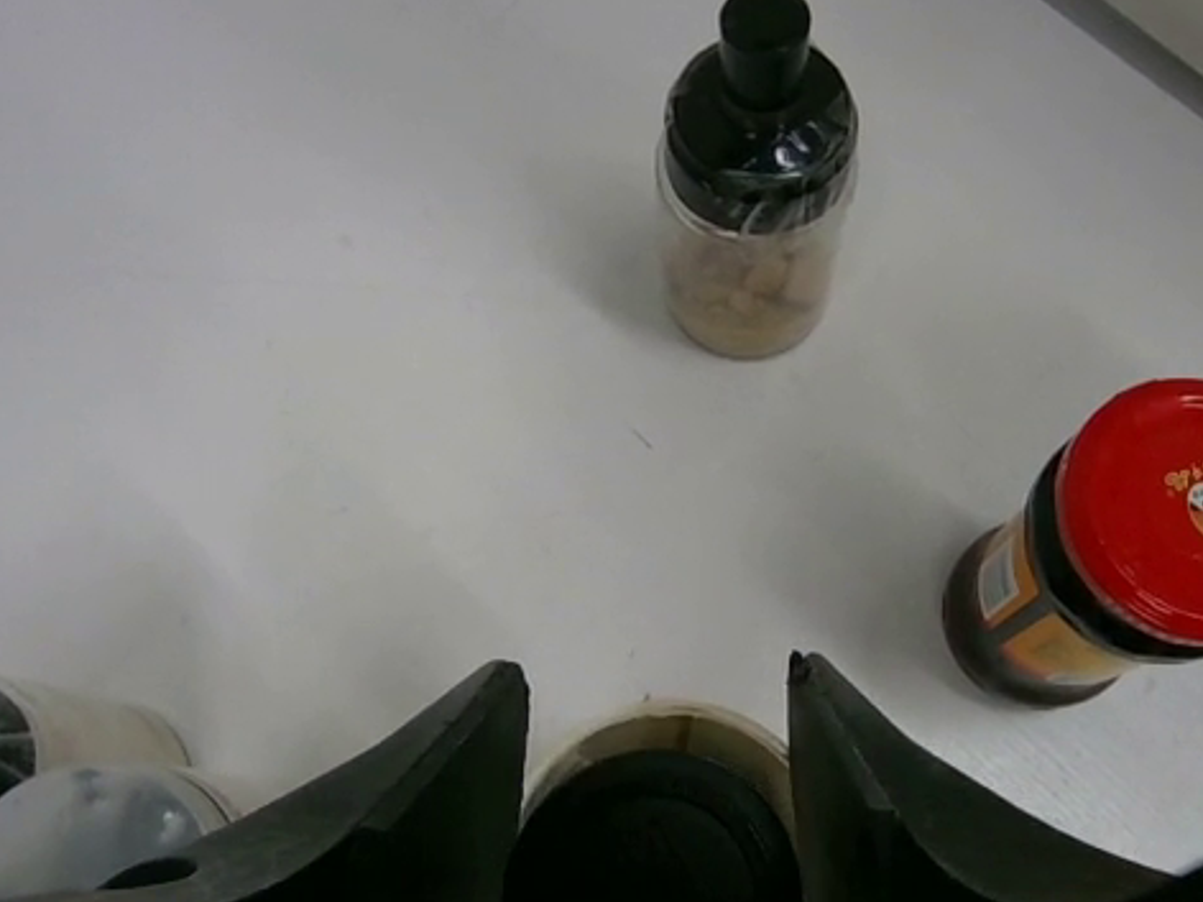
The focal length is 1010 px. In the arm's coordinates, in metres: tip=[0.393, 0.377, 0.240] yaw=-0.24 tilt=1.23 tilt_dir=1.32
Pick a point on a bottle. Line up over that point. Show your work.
Bottle: pixel (757, 146)
Spot straight below the gripper: (671, 817)
Error right in the image ≈ 0.027 m
Error up in the image ≈ 0.175 m
Image right, in the arm's axes = (cos(yaw), sin(yaw)) = (cos(-0.24), sin(-0.24)) = (0.971, -0.238)
Image up, in the arm's axes = (-sin(yaw), cos(yaw)) = (0.238, 0.971)
Move = error right × image right + error up × image up = 0.027 × (0.971, -0.238) + 0.175 × (0.238, 0.971) = (0.068, 0.163) m
Target = tip + move = (0.393, 0.377) + (0.068, 0.163) = (0.461, 0.540) m
Length of the move = √(0.068² + 0.163²) = 0.177 m
Already lined up (within 0.02 m)? 0.177 ≥ 0.02, so no
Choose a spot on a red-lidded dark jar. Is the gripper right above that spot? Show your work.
Red-lidded dark jar: pixel (1173, 540)
Spot straight below the gripper: (671, 817)
Error right in the image ≈ 0.118 m
Error up in the image ≈ 0.047 m
Image right, in the arm's axes = (cos(yaw), sin(yaw)) = (cos(-0.24), sin(-0.24)) = (0.971, -0.238)
Image up, in the arm's axes = (-sin(yaw), cos(yaw)) = (0.238, 0.971)
Move = error right × image right + error up × image up = 0.118 × (0.971, -0.238) + 0.047 × (0.238, 0.971) = (0.126, 0.018) m
Target = tip + move = (0.393, 0.377) + (0.126, 0.018) = (0.519, 0.395) m
Length of the move = √(0.126² + 0.018²) = 0.127 m
Lined up (within 0.02 m)? 0.127 ≥ 0.02, so no
